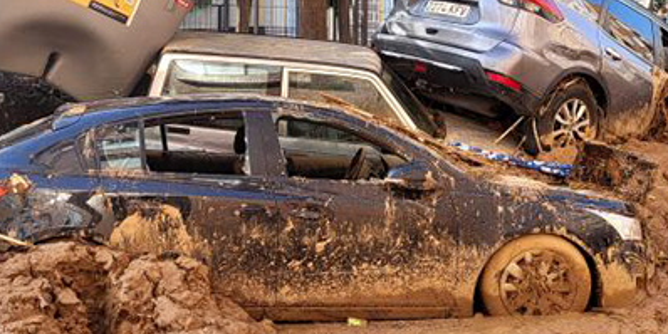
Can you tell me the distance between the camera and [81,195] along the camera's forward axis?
215 inches

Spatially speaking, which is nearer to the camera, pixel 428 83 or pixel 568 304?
pixel 568 304

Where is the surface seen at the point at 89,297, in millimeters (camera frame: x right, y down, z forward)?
(-1246, 667, 5327)

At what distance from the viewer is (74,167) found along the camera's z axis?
217 inches

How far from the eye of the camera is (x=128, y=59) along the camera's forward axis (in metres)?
8.08

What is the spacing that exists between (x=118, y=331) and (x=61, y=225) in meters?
0.68

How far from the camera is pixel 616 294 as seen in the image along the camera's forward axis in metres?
6.08

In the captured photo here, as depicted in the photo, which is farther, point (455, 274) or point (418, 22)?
point (418, 22)

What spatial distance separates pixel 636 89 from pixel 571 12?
3.29ft

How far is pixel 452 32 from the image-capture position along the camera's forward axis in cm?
918

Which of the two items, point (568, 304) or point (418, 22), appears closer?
point (568, 304)

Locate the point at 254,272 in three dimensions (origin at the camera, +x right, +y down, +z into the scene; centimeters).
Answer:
(-43, 56, 556)

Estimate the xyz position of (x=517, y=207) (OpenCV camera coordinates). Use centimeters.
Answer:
(105, 23, 589)

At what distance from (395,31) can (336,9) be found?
282cm

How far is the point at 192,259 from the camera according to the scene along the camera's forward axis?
17.9 feet

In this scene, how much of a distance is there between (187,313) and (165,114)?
1190mm

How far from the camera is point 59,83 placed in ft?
26.7

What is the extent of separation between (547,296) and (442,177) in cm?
95

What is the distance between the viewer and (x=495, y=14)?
29.5 feet

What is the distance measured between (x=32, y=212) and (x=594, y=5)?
19.8ft

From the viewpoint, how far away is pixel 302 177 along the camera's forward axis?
231 inches
